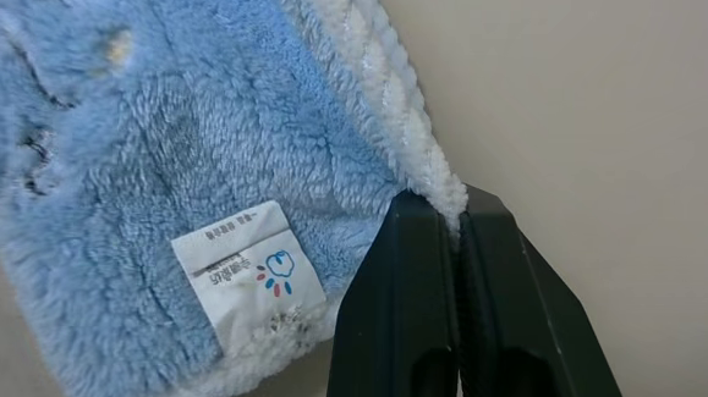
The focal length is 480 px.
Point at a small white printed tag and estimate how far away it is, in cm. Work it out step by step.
Location: (248, 280)
Endpoints: (197, 296), (300, 246)
Apparent span = √((300 - 197)² + (296 - 246)²) = 114 px
Real span ≈ 2.1 cm
Distance from the camera = focal length · real span / apparent span = 480 · 2.1 / 114 = 8.8 cm
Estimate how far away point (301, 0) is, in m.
0.10
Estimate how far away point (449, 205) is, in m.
0.08
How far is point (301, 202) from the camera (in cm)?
10.0
